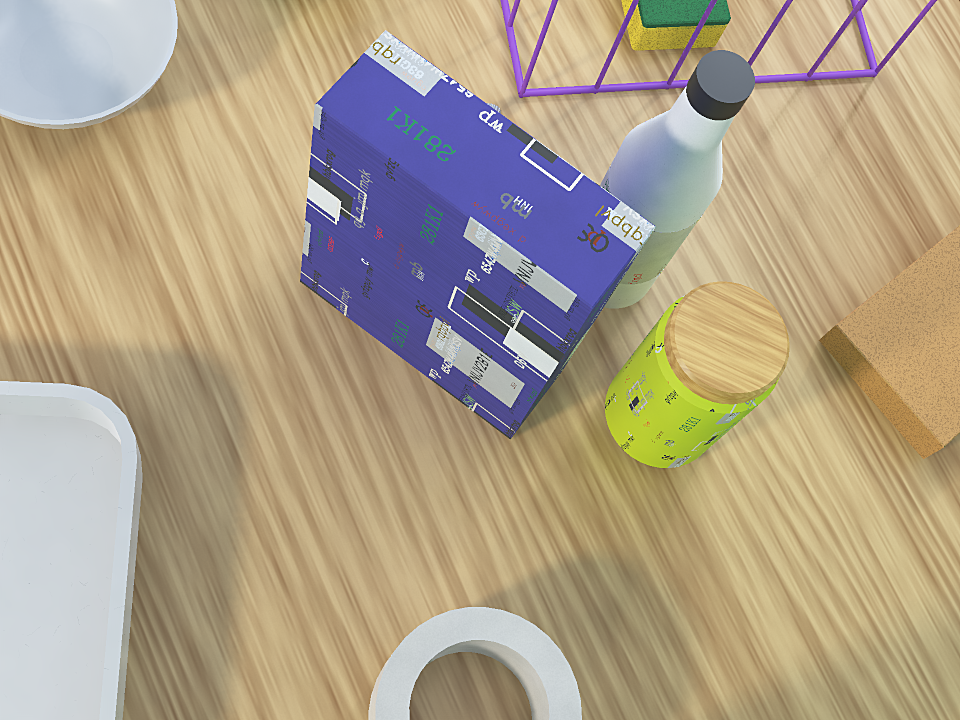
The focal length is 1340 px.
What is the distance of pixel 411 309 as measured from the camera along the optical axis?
75.6 centimetres

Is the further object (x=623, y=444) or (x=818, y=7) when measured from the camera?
(x=818, y=7)

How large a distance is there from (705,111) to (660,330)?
0.414 feet

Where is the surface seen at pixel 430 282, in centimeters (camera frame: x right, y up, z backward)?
(-2.6, 4.1, -71.1)

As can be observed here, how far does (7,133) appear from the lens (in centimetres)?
83.6

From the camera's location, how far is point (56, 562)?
0.749 metres

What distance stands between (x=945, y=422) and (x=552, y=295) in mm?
336

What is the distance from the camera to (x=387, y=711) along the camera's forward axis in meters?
0.707

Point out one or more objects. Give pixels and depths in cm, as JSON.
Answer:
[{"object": "bottle", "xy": [677, 165], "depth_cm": 70.7}]

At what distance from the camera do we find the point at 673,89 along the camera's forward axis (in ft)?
3.037

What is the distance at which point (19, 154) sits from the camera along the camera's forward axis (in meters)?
0.832

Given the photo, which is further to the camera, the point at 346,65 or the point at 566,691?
the point at 346,65

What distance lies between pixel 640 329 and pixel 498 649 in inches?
9.20

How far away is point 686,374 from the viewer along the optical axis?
27.72 inches

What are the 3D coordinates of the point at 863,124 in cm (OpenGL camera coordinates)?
(27.0, 16.6, -94.1)

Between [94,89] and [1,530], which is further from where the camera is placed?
[94,89]

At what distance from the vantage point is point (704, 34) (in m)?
0.923

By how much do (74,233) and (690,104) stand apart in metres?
0.389
